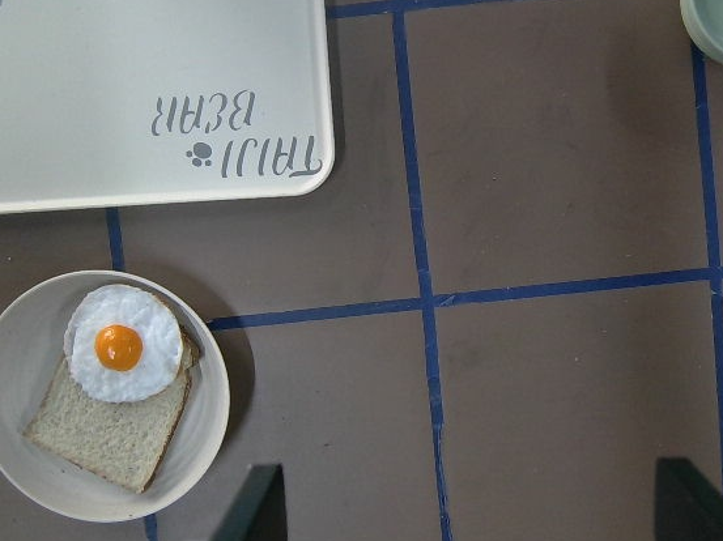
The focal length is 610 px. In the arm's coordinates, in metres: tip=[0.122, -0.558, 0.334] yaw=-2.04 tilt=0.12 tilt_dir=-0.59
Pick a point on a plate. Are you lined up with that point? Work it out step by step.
Plate: pixel (33, 323)
Spot straight below the gripper: (432, 329)
Gap right in the image ≈ -0.315 m
Gap up in the image ≈ 0.015 m
Image right, in the arm's axes = (cos(yaw), sin(yaw)) = (cos(-2.04), sin(-2.04)) = (-0.452, -0.892)
Image up, in the arm's axes = (-sin(yaw), cos(yaw)) = (0.892, -0.452)
Move = gap right · image right + gap up · image up = -0.315 · (-0.452, -0.892) + 0.015 · (0.892, -0.452) = (0.156, 0.274) m
New position = tip + move = (0.122, -0.558) + (0.156, 0.274) = (0.278, -0.284) m
Distance to move = √(0.156² + 0.274²) = 0.315 m
Lined up (within 0.02 m)? 0.315 ≥ 0.02, so no
